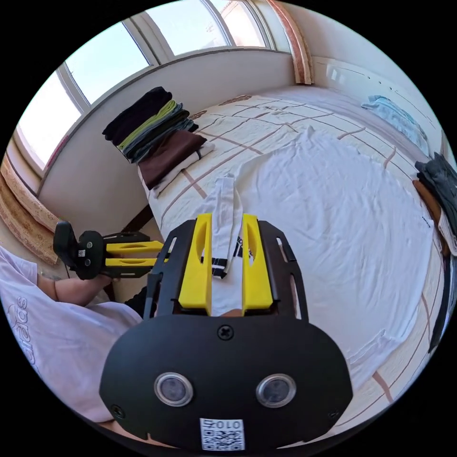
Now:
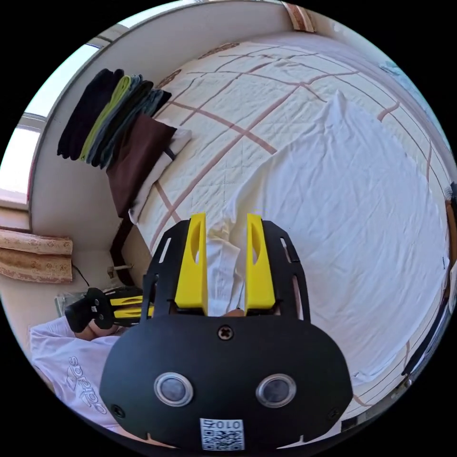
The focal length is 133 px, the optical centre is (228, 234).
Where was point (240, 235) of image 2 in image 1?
[242, 188]
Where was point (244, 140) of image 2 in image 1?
[247, 150]
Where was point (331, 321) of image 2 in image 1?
[321, 242]
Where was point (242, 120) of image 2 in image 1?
[247, 143]
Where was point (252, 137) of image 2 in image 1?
[252, 149]
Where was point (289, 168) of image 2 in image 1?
[272, 160]
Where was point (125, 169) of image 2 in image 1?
[161, 159]
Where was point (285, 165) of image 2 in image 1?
[270, 159]
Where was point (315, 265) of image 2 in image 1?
[294, 201]
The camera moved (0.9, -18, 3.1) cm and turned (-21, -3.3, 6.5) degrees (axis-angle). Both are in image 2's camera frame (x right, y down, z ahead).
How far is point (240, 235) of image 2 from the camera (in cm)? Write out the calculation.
In image 1: (242, 188)
Lens distortion: small
Corrected for the turn = (242, 188) rotated by (21, 3.3, -6.5) degrees = (244, 119)
Disparity in y = 119 - 235 = -116 px
Pixels from centre = 119 - 234 = -115 px
Depth = (focal length · move down - pixels from centre · move ahead) / disparity = (133 · (-18) - (-115) · 3.1) / (-116) = (-2394 - (-356.5)) / (-116) = -2037.5 / (-116) = 17.6 cm
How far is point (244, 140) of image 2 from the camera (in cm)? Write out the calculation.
In image 1: (247, 150)
Lens distortion: too large to triangulate
Estimated depth ≈ 18.4 cm
